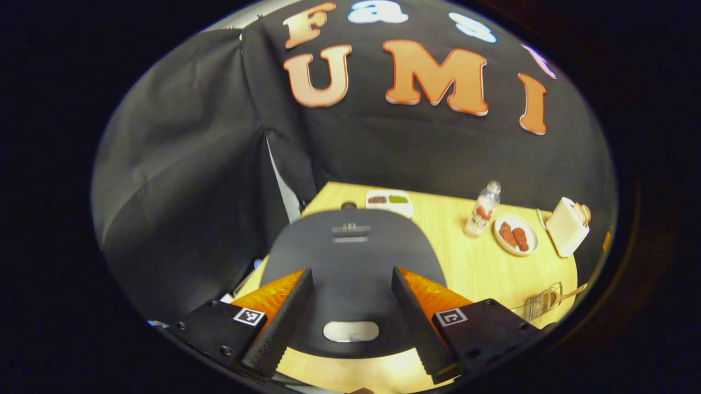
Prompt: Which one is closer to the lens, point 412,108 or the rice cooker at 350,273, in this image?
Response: It's the rice cooker at 350,273.

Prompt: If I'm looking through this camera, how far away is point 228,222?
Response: 70.9cm from the camera.

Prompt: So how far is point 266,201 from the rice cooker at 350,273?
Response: They're about 96.9cm apart.

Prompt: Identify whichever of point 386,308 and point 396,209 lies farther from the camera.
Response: I think point 396,209.

